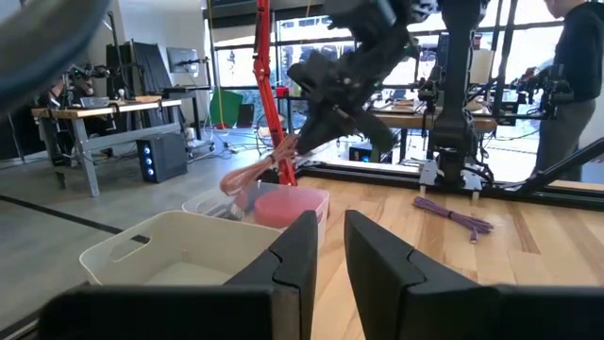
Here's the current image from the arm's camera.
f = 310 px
From the wrist camera's point of view, how high or low is the white bin at (202, 246) relative to the gripper's aim, in centimetres?
down 18.4
Would you say the white bin at (202, 246) is left or right of the gripper?
left
In the direction the gripper is pointing, how far off is the white bin at (202, 246), in centimetres?
26.4
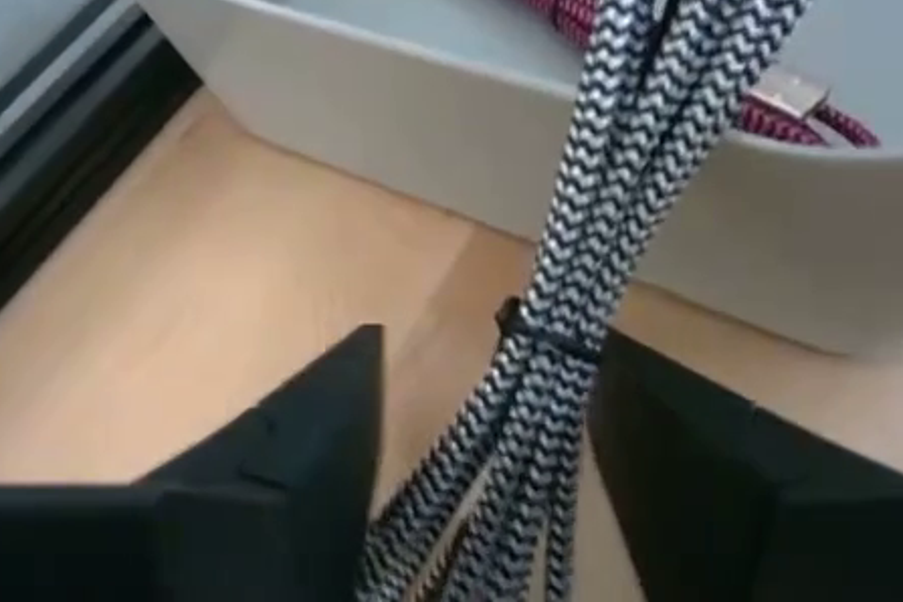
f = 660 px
From the wrist camera's point of view, how high or low is the white bin at (374, 59) relative to the gripper's aim, in centimetres?
up 4.7
Would you say the white bin at (374, 59) is left or right of the gripper?
left
In the direction the gripper is pointing, how far off is the white bin at (374, 59), in centimetres?
1.7
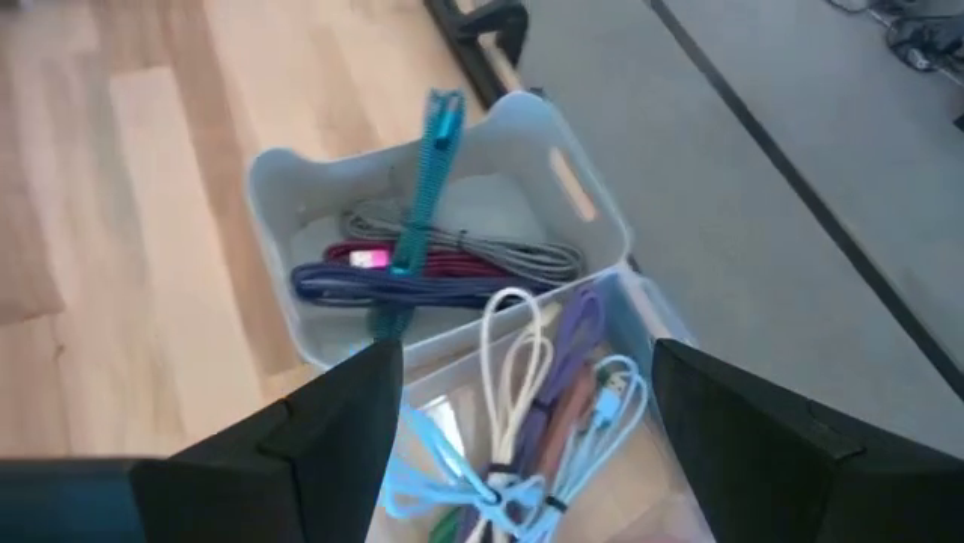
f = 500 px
Would you say the white bin at (544, 202) is left or right of the gripper?
right
In the direction the gripper is pointing, how far off is the white bin at (544, 202), in centimetres?
25.1
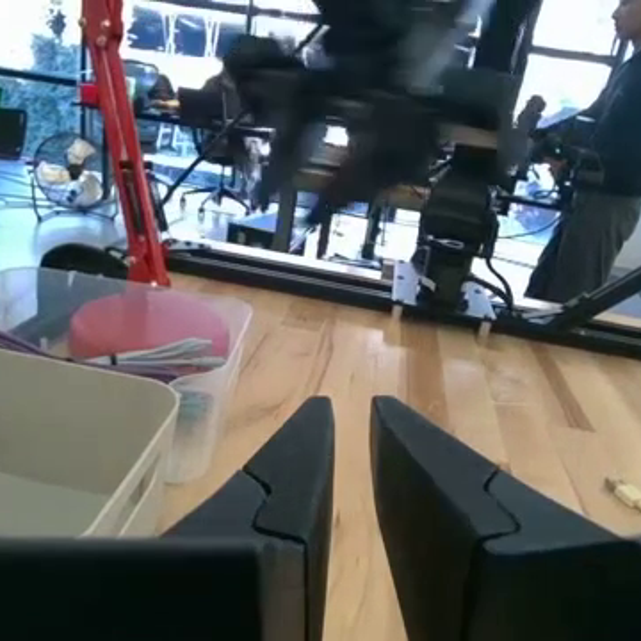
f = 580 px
Would you say the white bin at (31, 437) is left or right of the gripper?
left
In the direction the gripper is pointing, how far off is the white bin at (31, 437), in centimetres?
19.3
